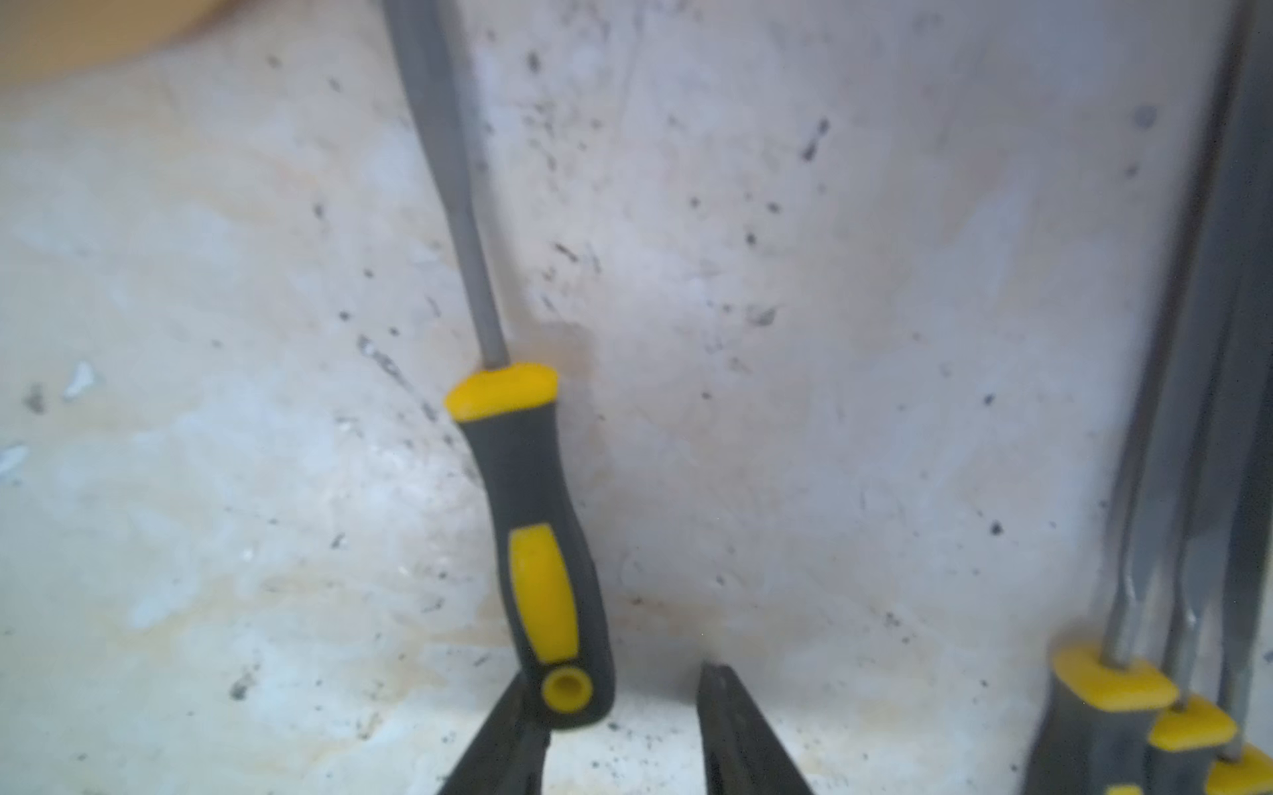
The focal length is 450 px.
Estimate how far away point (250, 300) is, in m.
0.069
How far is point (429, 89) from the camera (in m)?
0.060
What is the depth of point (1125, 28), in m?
0.062
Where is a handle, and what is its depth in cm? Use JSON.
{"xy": [501, 404], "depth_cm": 6.6}
